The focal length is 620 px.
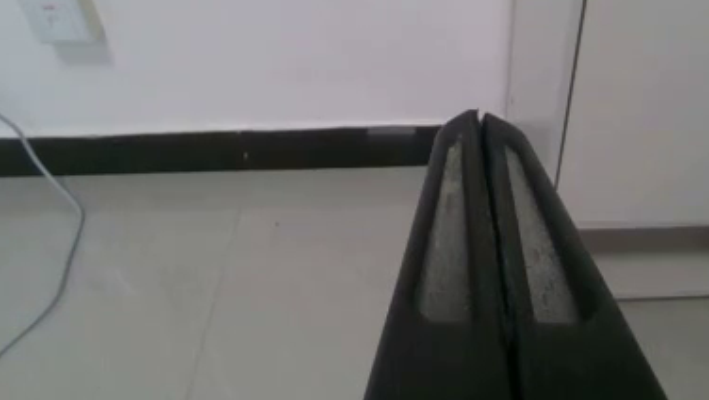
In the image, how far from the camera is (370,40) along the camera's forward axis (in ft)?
2.235

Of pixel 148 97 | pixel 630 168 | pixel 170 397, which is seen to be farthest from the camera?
pixel 148 97

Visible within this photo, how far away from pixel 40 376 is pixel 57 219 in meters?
0.205

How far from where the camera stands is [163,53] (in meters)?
0.705

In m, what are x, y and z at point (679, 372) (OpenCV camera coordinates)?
(0.312, 0.167, 0.572)

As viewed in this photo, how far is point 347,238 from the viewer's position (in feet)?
2.345

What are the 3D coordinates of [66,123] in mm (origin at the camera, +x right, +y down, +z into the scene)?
(-340, -92, 772)

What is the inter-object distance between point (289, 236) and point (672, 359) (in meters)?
0.425

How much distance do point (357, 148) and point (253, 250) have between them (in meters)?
0.176

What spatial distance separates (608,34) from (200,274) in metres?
0.487

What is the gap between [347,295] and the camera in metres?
0.663

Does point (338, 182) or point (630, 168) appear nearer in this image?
point (630, 168)

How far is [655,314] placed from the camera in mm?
618

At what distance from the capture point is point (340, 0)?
2.142ft

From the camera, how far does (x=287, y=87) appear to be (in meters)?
0.728

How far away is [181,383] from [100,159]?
0.326 m

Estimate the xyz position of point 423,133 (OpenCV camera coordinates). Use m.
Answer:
(0.084, -0.083, 0.757)

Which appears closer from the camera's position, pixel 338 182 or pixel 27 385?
pixel 27 385

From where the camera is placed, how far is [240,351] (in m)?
0.628

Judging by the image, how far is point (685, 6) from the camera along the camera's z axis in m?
0.395

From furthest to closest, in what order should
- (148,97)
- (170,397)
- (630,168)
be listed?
(148,97) > (170,397) > (630,168)

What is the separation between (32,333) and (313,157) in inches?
13.67
